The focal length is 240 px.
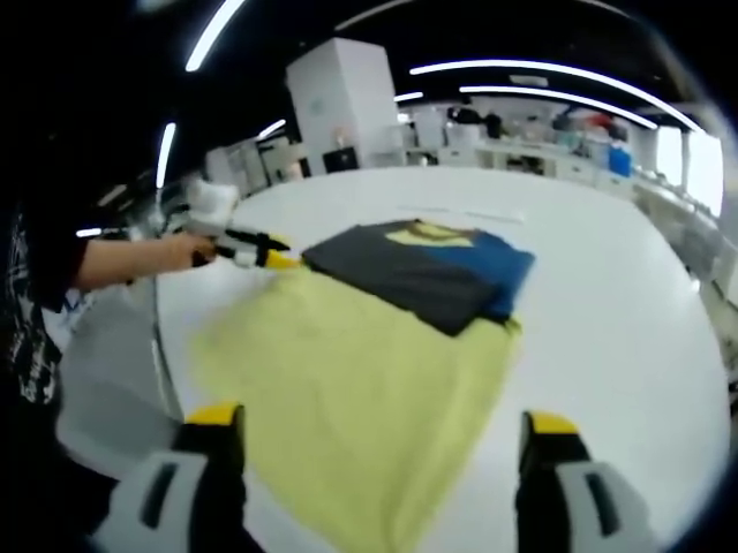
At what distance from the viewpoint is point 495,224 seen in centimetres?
40.3

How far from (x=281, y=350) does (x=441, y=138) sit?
2516mm

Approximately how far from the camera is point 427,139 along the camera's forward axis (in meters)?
2.06

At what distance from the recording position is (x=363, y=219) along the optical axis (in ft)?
1.73

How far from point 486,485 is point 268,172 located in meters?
6.63

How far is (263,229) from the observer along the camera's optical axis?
658mm

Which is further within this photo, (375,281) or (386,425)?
(375,281)

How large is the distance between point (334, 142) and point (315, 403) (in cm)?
312.5

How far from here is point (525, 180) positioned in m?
0.67

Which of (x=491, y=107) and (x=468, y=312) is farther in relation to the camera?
(x=491, y=107)

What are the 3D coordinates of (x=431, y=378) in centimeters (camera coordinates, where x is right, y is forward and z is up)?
(4.4, 18.7, -6.5)

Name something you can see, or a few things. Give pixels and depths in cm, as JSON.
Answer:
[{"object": "template", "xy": [358, 380], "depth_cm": 20.0}, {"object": "garment", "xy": [421, 271], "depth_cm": 30.8}]

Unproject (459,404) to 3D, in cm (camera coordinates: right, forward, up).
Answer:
(6.1, 16.2, -7.9)

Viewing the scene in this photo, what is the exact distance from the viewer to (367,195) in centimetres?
70.9

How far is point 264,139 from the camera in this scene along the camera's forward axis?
183.99 inches

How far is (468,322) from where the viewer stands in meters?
0.23

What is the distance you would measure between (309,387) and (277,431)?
51 millimetres

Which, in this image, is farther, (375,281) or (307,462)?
(375,281)
